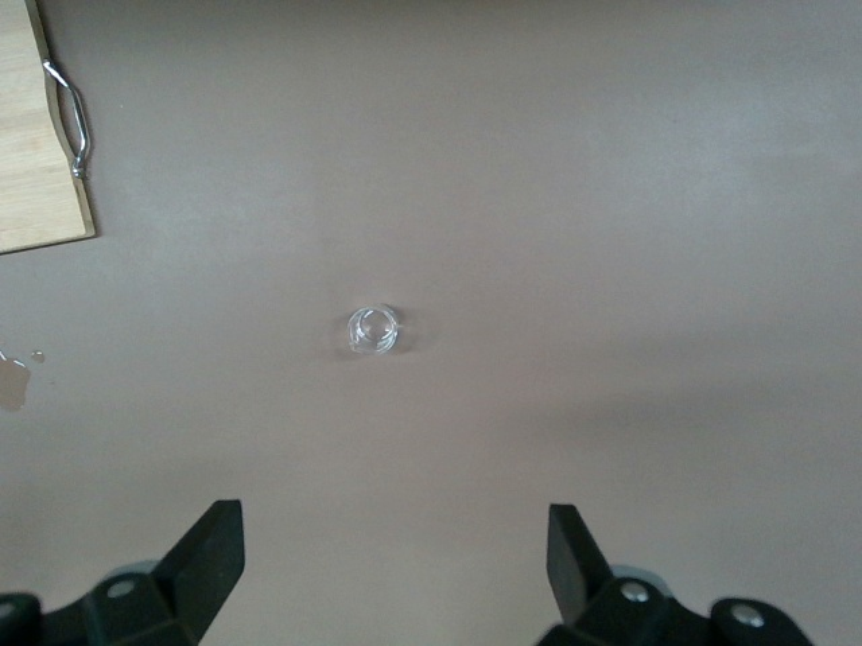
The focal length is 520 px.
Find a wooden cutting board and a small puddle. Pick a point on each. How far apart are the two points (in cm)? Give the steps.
Wooden cutting board: pixel (43, 201), depth ≈ 53.2 cm
Small puddle: pixel (14, 370), depth ≈ 57.3 cm
Difference in the image plane ≈ 19.0 cm
Depth difference = 57.3 - 53.2 = 4.1 cm
Total distance = √(difference in the image plane² + depth difference²) = √(19.0² + 4.1²) = 19.4 cm
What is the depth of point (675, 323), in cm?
57.2
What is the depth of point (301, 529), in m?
0.602
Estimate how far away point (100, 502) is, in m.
0.596
